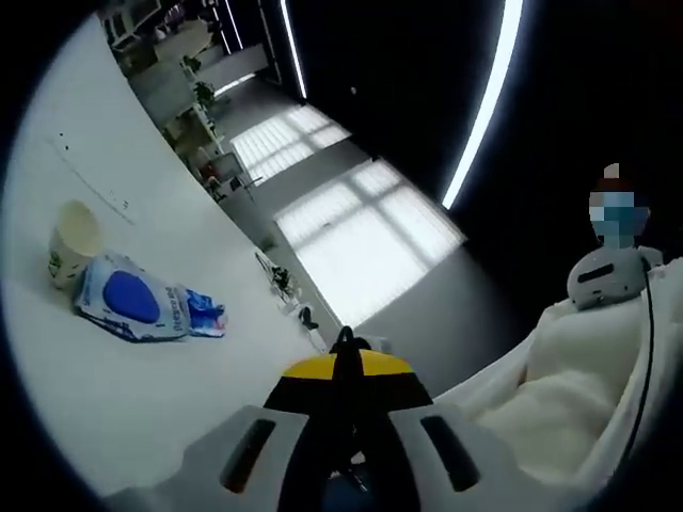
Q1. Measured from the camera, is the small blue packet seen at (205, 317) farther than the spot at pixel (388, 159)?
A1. nope

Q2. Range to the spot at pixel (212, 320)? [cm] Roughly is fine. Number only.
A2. 41

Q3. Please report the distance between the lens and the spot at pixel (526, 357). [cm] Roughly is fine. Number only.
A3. 22

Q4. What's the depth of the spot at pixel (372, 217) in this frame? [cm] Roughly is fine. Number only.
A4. 269

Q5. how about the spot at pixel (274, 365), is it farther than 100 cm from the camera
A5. nope

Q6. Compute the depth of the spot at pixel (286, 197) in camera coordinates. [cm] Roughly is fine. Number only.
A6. 288

